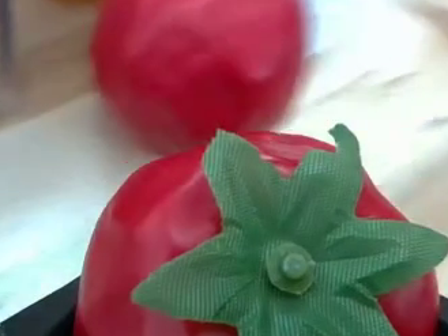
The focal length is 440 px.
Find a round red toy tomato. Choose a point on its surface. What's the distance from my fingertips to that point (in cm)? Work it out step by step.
Where the fingertips would meet: pixel (238, 293), depth ≈ 11.0 cm
Round red toy tomato: pixel (258, 313), depth ≈ 6.0 cm
Forward = object depth - fingertip depth = 6.0 - 11.0 = -5.0 cm
Right of the fingertips ≈ -0.2 cm
Down from the fingertips ≈ -0.6 cm
Total distance = sqrt(forward^2 + right^2 + down^2) = sqrt((-5.0)^2 + (-0.2)^2 + (-0.6)^2) = 5.0 cm
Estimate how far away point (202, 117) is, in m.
0.120
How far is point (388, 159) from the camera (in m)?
0.187
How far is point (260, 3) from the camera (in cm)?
11.5
